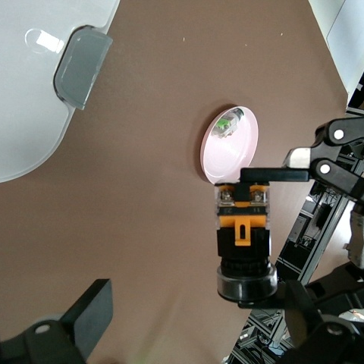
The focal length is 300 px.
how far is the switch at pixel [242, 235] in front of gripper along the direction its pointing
Along the gripper's pointing direction, the switch at pixel [242, 235] lies ahead of the fingertips by 2.3 cm.
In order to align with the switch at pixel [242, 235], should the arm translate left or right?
With the gripper as reference, the switch at pixel [242, 235] sits to the right.
